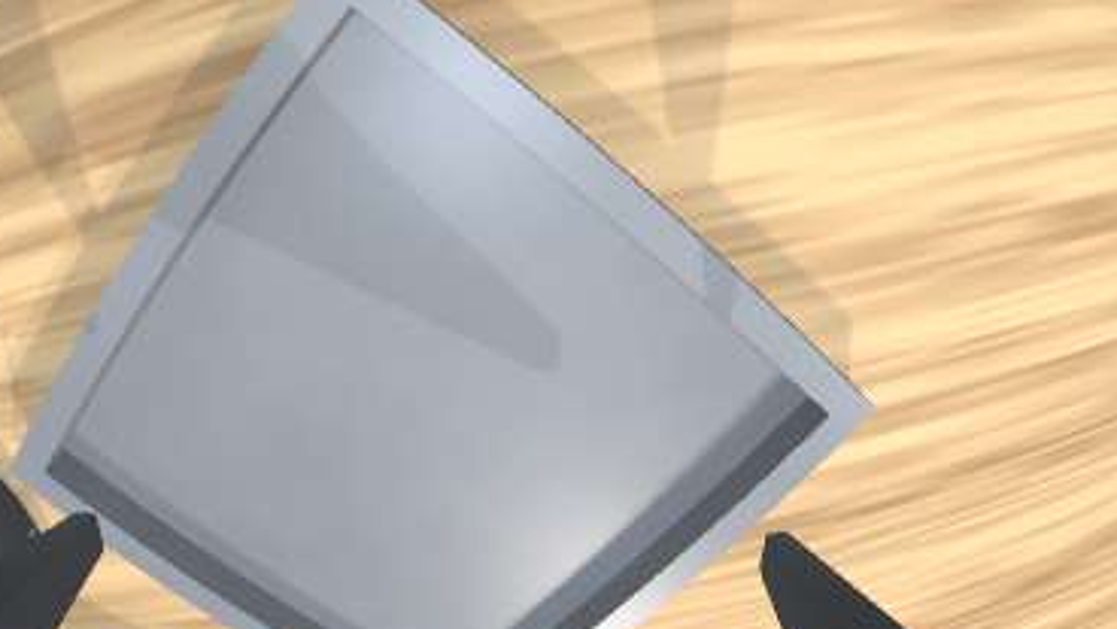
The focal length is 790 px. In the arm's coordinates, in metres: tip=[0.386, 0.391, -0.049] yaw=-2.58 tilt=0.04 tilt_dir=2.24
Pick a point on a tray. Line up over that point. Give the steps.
Tray: pixel (423, 378)
Spot straight below the gripper: (435, 436)
Offset right in the picture: about -0.002 m
Offset up in the picture: about 0.012 m
Picture right, in the arm's axes = (cos(yaw), sin(yaw)) = (cos(-2.58), sin(-2.58)) = (-0.846, -0.533)
Picture up, in the arm's axes = (-sin(yaw), cos(yaw)) = (0.533, -0.846)
Move = offset right * picture right + offset up * picture up = -0.002 * (-0.846, -0.533) + 0.012 * (0.533, -0.846) = (0.008, -0.009) m
Goal = tip + move = (0.386, 0.391) + (0.008, -0.009) = (0.394, 0.382) m
Length of the move = sqrt(0.008^2 + (-0.009)^2) = 0.012 m
Already lined up (within 0.02 m)? 0.012 < 0.02, so yes
